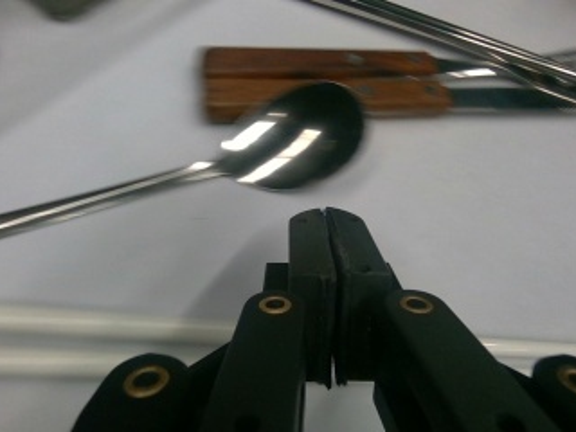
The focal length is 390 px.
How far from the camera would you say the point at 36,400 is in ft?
0.336

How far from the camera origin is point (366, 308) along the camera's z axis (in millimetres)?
73

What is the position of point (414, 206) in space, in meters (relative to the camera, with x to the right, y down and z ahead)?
(0.047, -0.004, 0.143)

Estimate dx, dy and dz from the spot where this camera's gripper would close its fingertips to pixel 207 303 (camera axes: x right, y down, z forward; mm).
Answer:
(-34, 19, 5)

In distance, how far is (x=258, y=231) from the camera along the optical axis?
132 millimetres

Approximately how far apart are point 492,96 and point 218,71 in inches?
4.54

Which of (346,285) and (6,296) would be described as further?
(6,296)

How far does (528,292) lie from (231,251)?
0.102m

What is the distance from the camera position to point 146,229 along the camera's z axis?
12.7cm

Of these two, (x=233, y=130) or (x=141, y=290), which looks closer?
(x=141, y=290)

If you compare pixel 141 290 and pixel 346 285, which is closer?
pixel 346 285

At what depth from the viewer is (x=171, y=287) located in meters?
0.120

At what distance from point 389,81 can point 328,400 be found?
0.392ft

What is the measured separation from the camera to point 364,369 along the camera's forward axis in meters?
0.072

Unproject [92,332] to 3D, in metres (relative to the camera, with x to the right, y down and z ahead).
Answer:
(-0.056, 0.033, 0.111)

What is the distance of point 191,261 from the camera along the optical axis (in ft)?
0.407

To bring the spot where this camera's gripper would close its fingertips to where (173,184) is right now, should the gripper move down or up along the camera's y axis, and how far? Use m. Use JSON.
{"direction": "up", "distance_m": 0.018}

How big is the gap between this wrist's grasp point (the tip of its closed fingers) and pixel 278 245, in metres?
0.021

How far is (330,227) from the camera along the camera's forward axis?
0.294 feet

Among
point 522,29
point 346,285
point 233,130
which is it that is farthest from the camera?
point 522,29

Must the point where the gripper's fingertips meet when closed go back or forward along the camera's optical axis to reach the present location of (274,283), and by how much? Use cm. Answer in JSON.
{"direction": "back", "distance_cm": 3.1}

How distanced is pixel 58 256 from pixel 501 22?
22.8 centimetres

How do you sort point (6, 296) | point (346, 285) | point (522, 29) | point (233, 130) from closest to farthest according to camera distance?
1. point (346, 285)
2. point (6, 296)
3. point (233, 130)
4. point (522, 29)

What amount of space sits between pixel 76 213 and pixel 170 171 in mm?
33

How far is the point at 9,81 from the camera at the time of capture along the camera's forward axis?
5.81 inches

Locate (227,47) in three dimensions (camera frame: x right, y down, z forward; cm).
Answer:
(-2.4, -6.6, 15.4)

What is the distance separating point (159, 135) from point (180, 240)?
43 millimetres
